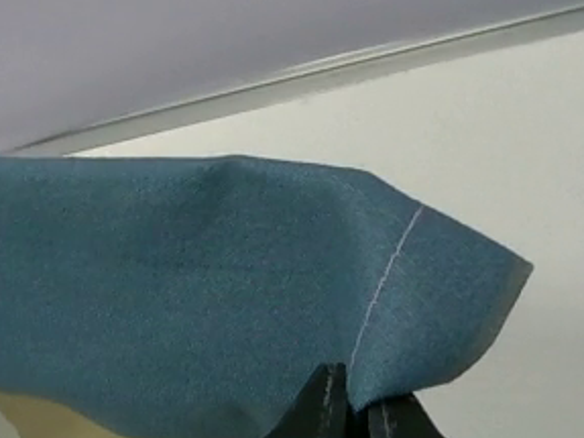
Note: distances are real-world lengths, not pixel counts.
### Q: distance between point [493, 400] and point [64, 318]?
34.9 cm

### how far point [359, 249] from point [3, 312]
8.9 cm

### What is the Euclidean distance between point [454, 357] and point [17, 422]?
13.6 cm

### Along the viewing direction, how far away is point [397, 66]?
68.6 cm

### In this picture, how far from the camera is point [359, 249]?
13.7 cm

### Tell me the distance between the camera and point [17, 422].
21.9 cm

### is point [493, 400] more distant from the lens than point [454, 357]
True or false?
true

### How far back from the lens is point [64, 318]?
17.3 cm

